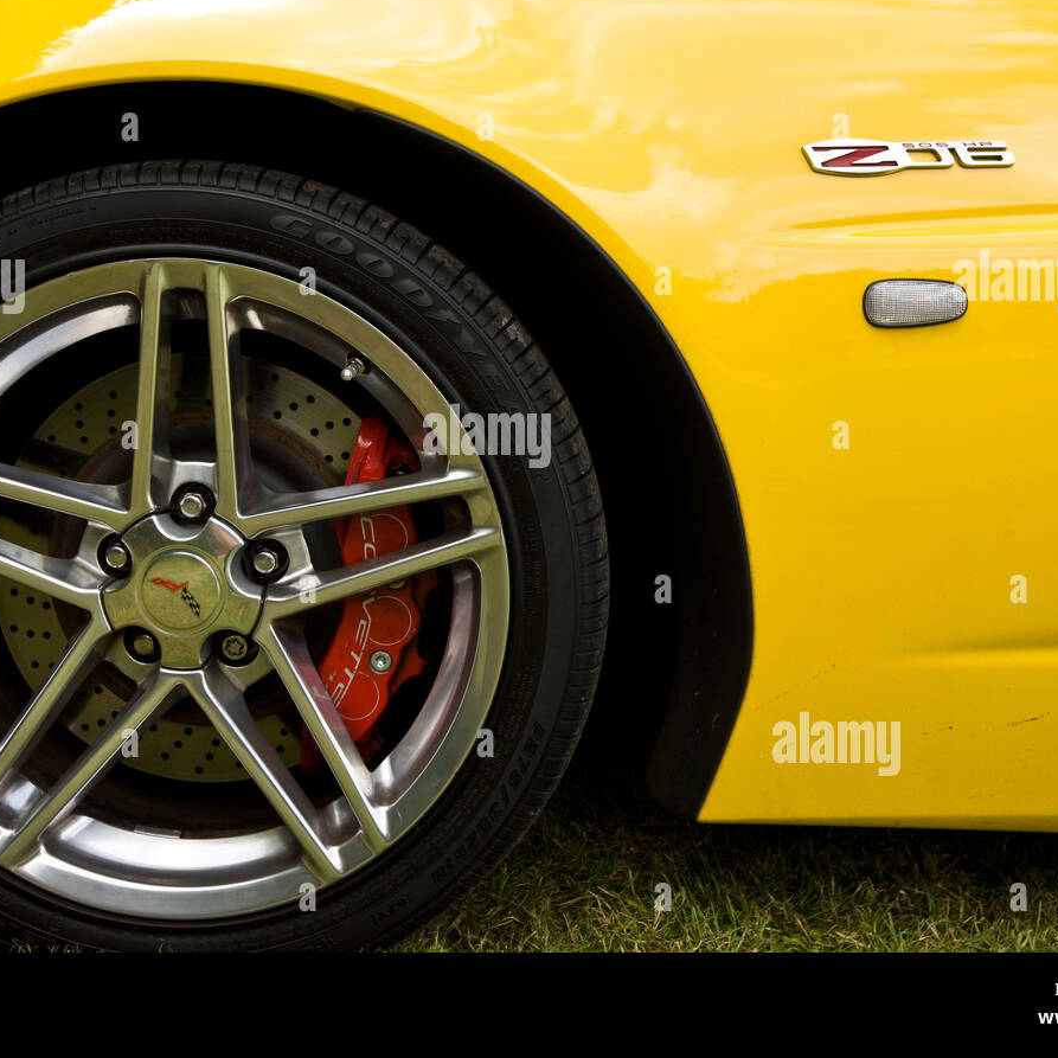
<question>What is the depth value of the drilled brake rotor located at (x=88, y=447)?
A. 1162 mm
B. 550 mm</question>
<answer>A</answer>
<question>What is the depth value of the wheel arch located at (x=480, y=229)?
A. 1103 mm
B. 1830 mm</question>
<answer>A</answer>
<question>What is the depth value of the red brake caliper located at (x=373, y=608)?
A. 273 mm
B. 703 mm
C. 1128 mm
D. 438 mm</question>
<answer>C</answer>
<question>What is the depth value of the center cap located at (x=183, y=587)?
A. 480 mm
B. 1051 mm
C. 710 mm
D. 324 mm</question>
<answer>B</answer>
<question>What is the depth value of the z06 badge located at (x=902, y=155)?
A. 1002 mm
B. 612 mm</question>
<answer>A</answer>
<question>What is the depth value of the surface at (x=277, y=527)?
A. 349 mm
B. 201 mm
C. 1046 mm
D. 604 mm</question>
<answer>C</answer>
